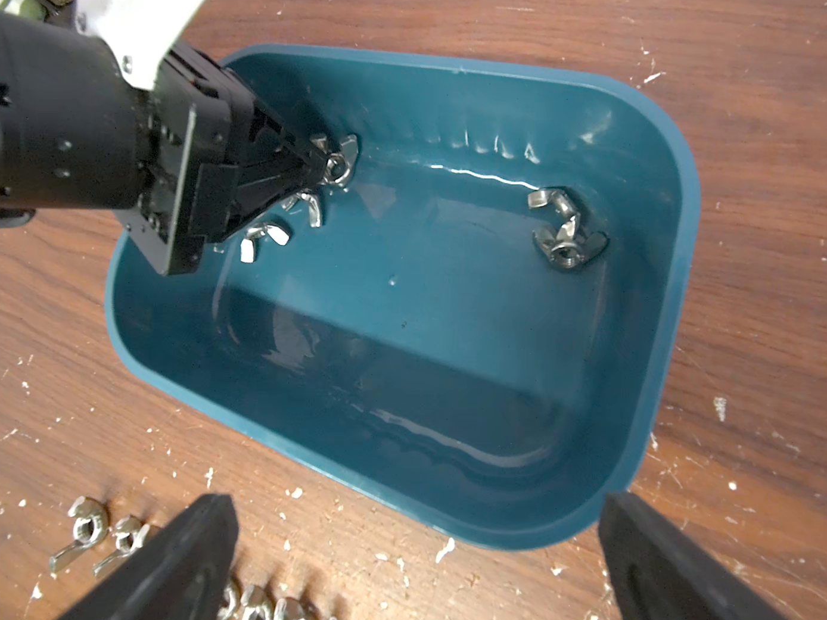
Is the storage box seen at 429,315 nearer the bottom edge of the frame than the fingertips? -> No.
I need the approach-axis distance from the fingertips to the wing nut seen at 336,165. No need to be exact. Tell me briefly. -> 8 inches along the approach axis.
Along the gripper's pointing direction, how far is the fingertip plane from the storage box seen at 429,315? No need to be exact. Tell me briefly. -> 5 inches along the approach axis.
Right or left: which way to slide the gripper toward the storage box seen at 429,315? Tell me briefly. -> Right, as far as I can tell.
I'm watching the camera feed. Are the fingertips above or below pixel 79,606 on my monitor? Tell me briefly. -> The fingertips appear above pixel 79,606 in the photo.
